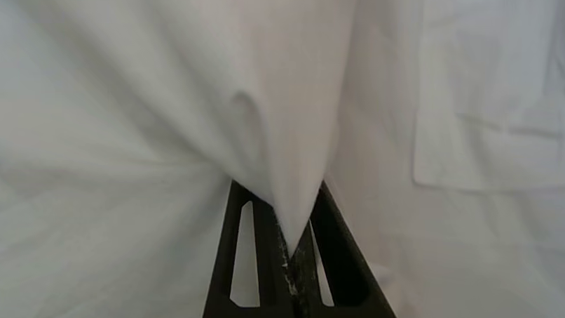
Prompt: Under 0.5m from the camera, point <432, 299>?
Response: yes

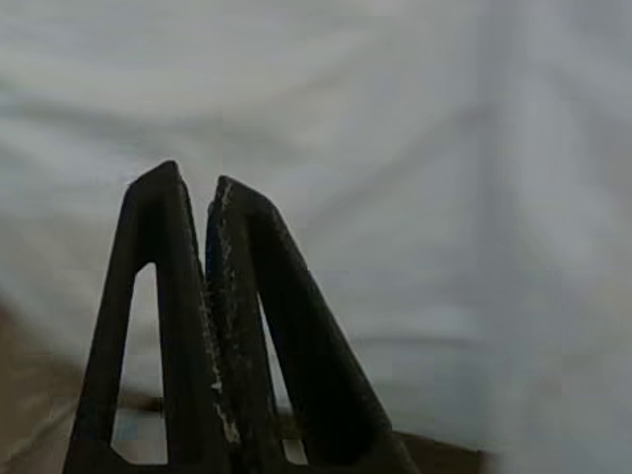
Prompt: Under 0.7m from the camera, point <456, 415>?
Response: yes

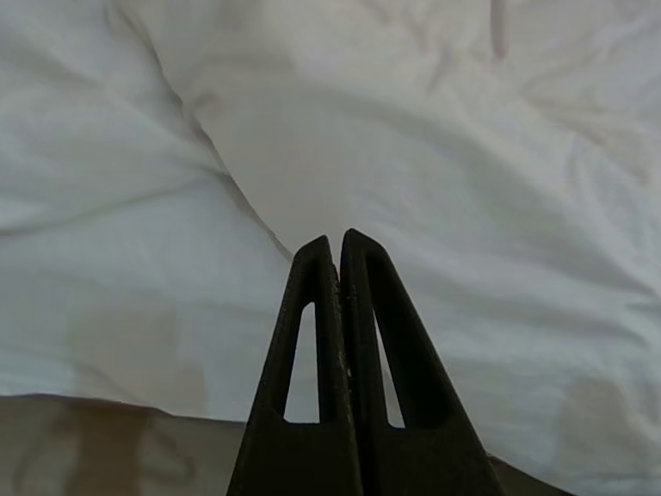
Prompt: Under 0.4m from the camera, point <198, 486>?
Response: no

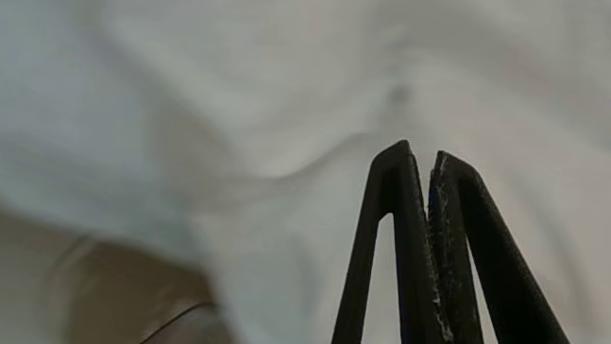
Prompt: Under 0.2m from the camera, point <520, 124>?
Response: no

